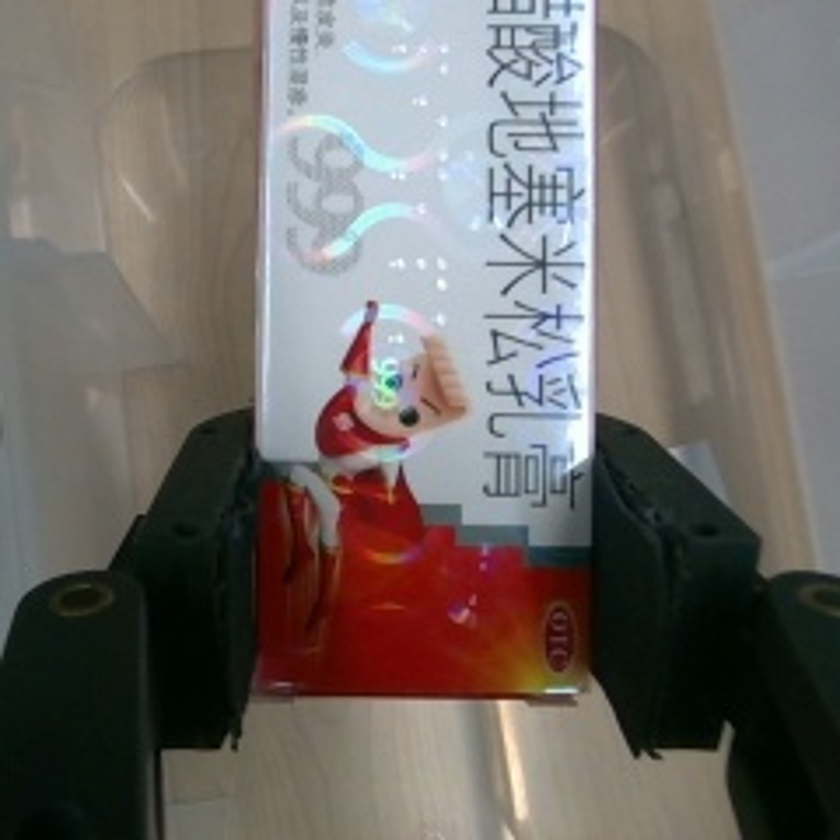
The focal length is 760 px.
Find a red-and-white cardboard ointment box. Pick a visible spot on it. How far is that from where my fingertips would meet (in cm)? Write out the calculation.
Where the fingertips would meet: pixel (405, 463), depth ≈ 11.2 cm
Red-and-white cardboard ointment box: pixel (425, 232), depth ≈ 9.0 cm
Ahead = object depth − fingertip depth = 9.0 − 11.2 = -2.2 cm
Right of the fingertips ≈ 0.1 cm
Down from the fingertips ≈ -2.9 cm
Distance = √(ahead² + right² + down²) = √((-2.2)² + 0.1² + (-2.9)²) = 3.6 cm
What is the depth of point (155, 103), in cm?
22.6
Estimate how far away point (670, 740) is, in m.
0.076
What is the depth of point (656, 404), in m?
0.228
